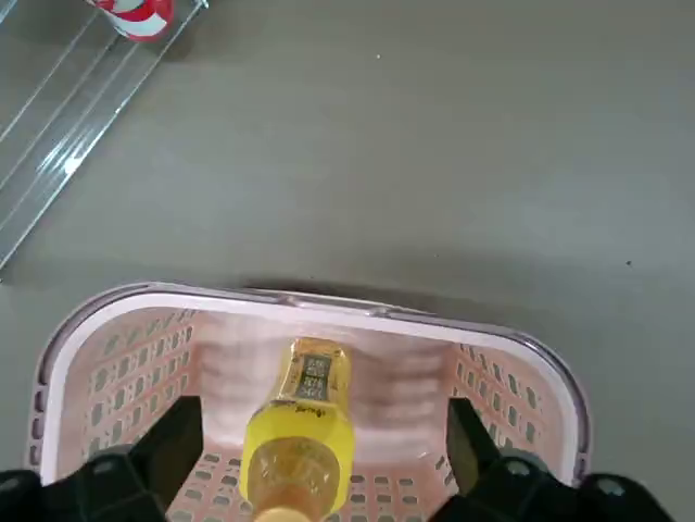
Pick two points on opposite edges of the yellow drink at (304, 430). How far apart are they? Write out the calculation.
Physical size ≈ 5.9 cm
Endpoints: (248, 424), (354, 437)
Apparent size = √((354 - 248)² + (437 - 424)²) = 107 px
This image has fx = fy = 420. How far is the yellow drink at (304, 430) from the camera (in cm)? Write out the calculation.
Distance from the camera = focal length × physical size / apparent size = 420 × 5.9 / 107 = 23.2 cm
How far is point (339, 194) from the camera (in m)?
0.385
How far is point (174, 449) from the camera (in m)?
0.118
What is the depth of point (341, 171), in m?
0.383
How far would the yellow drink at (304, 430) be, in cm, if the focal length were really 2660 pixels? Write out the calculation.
Distance from the camera = focal length × physical size / apparent size = 2660 × 5.9 / 107 = 146.7 cm
